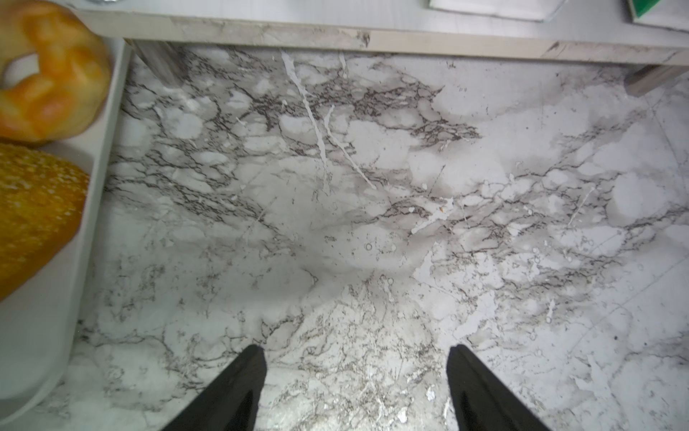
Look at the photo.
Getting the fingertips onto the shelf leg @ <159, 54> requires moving 13.3 cm left, 10.8 cm up and 13.5 cm forward.
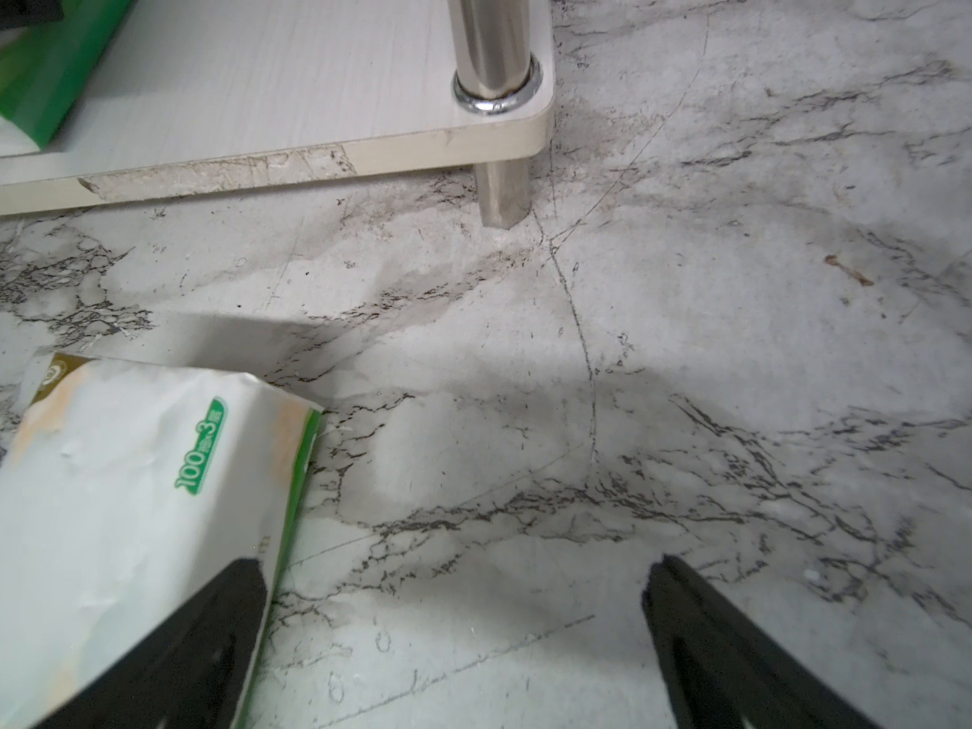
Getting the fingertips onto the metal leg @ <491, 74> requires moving 1.1 cm right, 10.4 cm up and 9.4 cm forward.
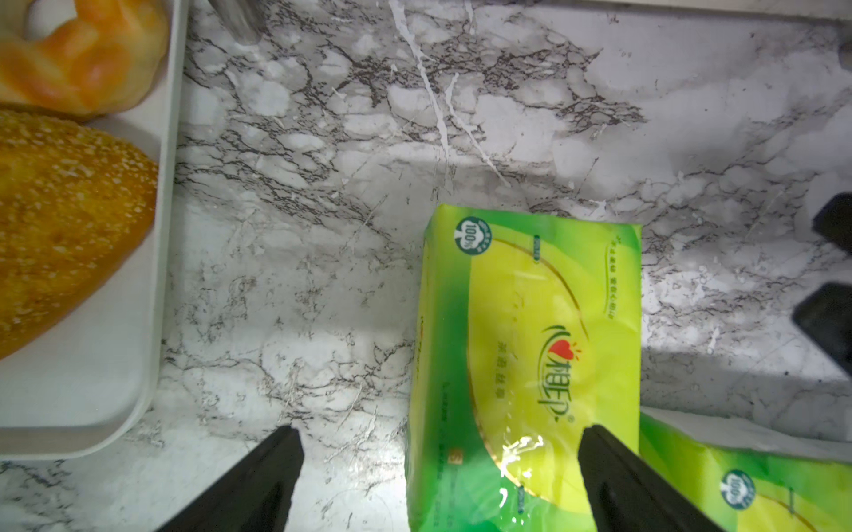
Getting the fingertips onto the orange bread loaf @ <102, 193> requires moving 15.2 cm left, 5.6 cm up and 7.4 cm forward.
